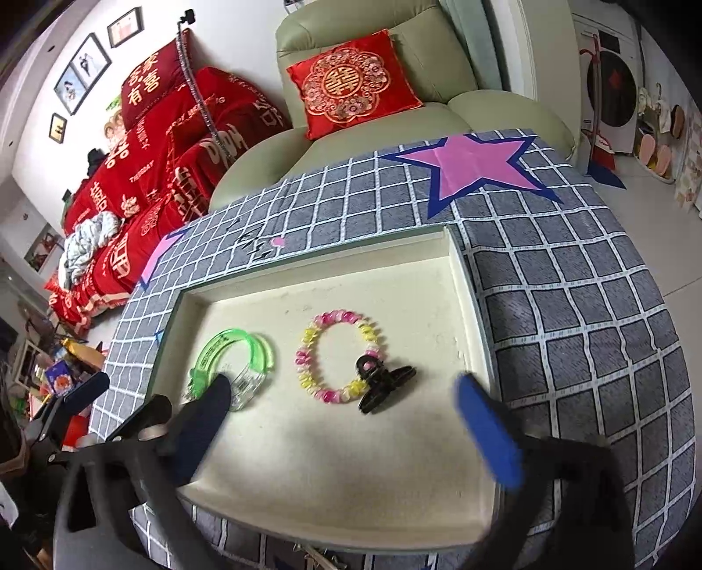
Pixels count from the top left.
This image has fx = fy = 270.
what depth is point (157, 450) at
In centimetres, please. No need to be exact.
6 cm
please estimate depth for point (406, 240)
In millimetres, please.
204 mm
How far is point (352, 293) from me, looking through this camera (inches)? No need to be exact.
9 in
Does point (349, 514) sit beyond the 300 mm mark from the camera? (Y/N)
N
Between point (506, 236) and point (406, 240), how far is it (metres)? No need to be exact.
0.10 m
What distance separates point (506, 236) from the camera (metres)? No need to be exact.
0.21 m
